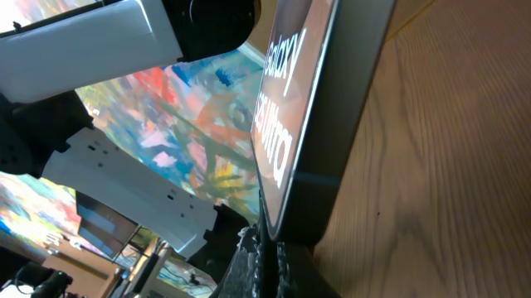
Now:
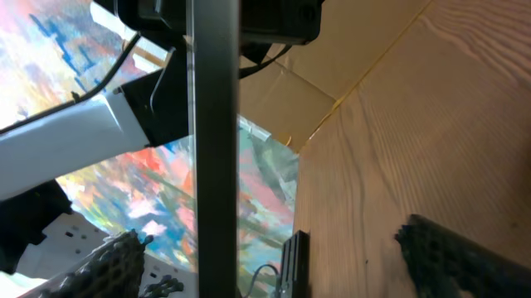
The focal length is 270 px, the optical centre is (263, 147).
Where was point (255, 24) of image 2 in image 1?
moved
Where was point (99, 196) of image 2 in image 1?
[114, 122]
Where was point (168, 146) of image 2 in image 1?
[185, 78]
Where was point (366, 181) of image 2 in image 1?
[390, 136]
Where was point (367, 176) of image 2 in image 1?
[392, 131]
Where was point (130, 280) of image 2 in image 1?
on the gripper
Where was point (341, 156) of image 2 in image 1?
[365, 109]
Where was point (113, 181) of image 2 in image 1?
[127, 109]
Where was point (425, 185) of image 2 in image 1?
[457, 146]
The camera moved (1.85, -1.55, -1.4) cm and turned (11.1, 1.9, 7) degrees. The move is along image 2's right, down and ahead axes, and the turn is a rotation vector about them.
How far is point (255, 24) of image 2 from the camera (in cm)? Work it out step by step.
Same point in image 1: it moved, so can't triangulate
Depth ≈ 11.3 cm
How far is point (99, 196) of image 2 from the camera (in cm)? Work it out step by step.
Same point in image 1: (114, 122)
Lens distortion: small
With the camera's turn undone = (114, 122) rotated by (-11.1, -1.9, -7) degrees = (102, 194)
Disparity in x = 102 - 99 = 3 px, too small to triangulate
Depth ≈ 116.0 cm
